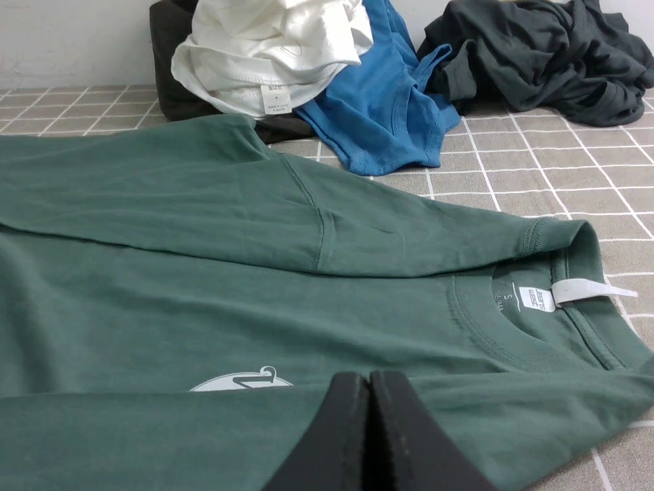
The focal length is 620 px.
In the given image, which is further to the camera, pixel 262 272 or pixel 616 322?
pixel 262 272

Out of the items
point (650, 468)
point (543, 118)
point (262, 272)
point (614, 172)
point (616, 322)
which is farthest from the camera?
point (543, 118)

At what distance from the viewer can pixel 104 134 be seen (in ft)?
2.157

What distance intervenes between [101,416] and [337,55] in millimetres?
361

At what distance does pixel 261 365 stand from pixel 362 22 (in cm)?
38.4

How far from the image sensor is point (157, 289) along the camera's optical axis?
42.0 cm

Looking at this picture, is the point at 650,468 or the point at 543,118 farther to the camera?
the point at 543,118

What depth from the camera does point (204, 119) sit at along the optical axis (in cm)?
57.5

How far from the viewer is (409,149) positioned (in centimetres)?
55.5

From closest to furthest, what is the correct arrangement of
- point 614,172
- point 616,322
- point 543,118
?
1. point 616,322
2. point 614,172
3. point 543,118

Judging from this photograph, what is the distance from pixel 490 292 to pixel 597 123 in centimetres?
30.2

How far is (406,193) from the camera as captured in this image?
505 mm

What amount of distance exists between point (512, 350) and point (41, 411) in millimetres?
260

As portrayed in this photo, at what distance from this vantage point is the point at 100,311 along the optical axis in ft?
1.335

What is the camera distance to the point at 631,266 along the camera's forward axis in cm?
41.4

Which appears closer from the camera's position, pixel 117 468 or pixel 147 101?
pixel 117 468

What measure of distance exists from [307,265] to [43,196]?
0.245 m

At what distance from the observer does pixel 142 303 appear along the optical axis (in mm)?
411

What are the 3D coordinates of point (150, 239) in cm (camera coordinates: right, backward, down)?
(-13.2, -46.9, -0.4)

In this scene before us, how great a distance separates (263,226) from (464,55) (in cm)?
27.4

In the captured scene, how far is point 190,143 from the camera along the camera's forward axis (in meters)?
0.573

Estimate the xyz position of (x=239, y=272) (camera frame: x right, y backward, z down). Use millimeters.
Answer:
(-61, -435, 19)

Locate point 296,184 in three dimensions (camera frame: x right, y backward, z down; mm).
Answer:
(-26, -530, -52)
